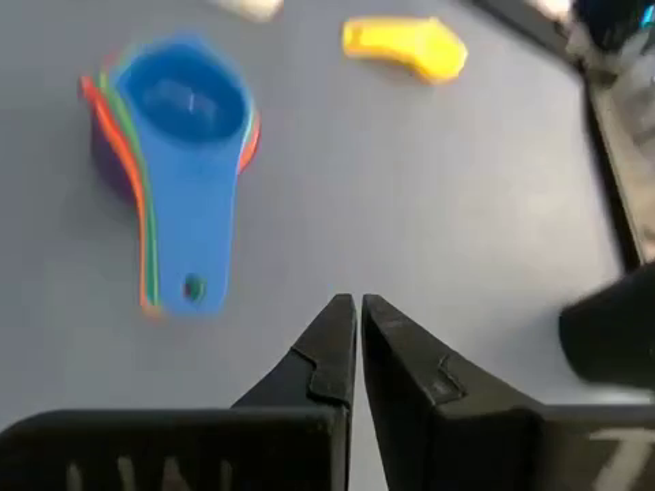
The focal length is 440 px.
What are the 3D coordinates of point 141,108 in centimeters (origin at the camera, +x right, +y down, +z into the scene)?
(-8.8, -6.5, 20.9)

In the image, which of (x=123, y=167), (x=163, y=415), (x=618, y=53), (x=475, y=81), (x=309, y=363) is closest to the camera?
(x=163, y=415)

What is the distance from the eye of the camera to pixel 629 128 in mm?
2970

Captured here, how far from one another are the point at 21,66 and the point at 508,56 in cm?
51.6

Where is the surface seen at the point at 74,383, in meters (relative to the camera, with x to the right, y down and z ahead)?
(-0.118, 0.064, 0.205)

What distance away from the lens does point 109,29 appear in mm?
280

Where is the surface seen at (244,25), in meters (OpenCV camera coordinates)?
(-0.064, -0.170, 0.342)

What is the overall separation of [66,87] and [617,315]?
0.424 m

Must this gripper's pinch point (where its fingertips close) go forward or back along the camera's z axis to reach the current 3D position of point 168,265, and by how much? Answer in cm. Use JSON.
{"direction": "forward", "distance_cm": 7.4}

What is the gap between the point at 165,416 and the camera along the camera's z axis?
0.037 metres

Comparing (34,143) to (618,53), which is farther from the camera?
(618,53)

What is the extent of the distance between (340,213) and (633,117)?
355.0 centimetres

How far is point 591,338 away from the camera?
0.377 meters

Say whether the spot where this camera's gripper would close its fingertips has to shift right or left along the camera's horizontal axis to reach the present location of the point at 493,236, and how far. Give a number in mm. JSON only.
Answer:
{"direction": "right", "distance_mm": 139}

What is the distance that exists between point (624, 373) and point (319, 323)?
0.369m

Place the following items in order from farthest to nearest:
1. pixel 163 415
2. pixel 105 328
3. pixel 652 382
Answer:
pixel 652 382 > pixel 105 328 > pixel 163 415

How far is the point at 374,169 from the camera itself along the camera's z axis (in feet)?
1.169

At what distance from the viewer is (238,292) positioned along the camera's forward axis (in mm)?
261

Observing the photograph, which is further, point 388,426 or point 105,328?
point 105,328

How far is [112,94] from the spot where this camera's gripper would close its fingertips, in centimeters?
15.8

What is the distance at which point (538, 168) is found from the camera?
48.6cm

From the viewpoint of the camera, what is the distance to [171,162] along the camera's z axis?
0.196 metres

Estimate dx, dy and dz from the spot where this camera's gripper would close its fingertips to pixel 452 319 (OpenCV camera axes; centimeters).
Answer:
(8.5, 3.8, 23.0)

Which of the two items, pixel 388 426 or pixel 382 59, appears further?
pixel 382 59

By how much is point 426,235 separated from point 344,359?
0.297 m

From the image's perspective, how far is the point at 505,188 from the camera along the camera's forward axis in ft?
1.442

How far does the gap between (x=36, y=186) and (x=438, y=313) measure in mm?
269
